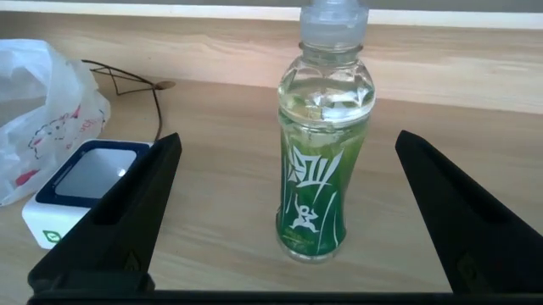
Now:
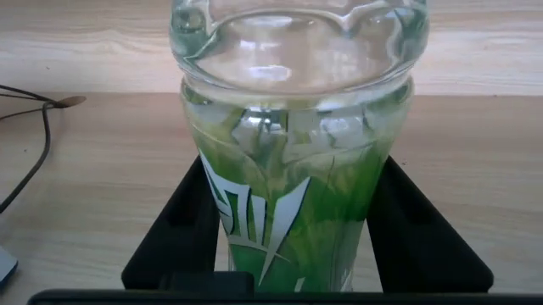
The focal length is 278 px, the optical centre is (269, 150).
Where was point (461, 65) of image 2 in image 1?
[473, 84]
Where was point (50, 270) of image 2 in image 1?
[187, 189]
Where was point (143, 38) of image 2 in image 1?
[225, 42]
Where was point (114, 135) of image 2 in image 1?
[205, 114]
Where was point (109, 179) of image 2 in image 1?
[208, 142]
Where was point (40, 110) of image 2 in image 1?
[148, 90]
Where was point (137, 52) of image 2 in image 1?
[218, 52]
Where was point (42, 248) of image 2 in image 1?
[179, 177]
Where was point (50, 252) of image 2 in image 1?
[184, 180]
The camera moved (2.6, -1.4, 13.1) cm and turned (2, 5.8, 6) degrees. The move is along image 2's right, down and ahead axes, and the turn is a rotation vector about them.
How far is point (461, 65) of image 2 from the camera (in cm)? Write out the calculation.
Match in image 1: (473, 84)
Lens distortion: small
Without the rotation = (473, 84) rotated by (-2, -5.8, -6) degrees = (424, 80)
Disparity in x = 424 - 461 = -37 px
Pixels from centre = 424 - 269 = 155 px
Depth = (focal length * move right - pixels from centre * move ahead) / disparity = (278 * 2.6 - 155 * 13.1) / (-37) = (722.8 - 2030.5) / (-37) = -1307.7 / (-37) = 35.3 cm
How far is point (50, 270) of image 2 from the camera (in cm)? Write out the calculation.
Match in image 1: (187, 189)
Lens distortion: small
Without the rotation = (187, 189) rotated by (-2, -5.8, -6) degrees = (160, 211)
Disparity in x = 160 - 50 = 110 px
Pixels from centre = 160 - 269 = -109 px
Depth = (focal length * move right - pixels from centre * move ahead) / disparity = (278 * 2.6 - (-109) * 13.1) / 110 = (722.8 - (-1427.9)) / 110 = 2150.7 / 110 = 19.6 cm
